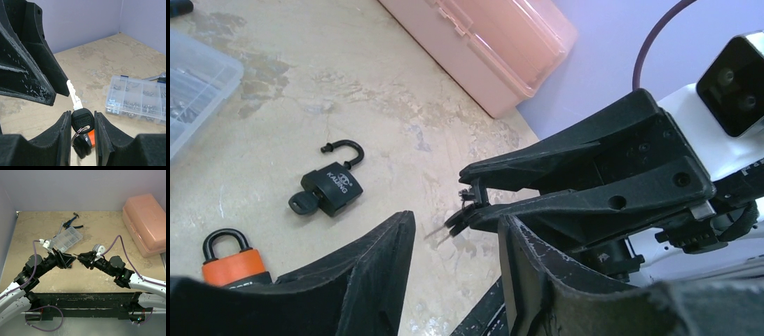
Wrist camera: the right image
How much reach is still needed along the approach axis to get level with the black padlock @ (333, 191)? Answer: 13.5 centimeters
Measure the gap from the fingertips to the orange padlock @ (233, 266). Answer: 24.7 centimeters
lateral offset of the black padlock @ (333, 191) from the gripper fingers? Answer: left: 15.4 centimeters
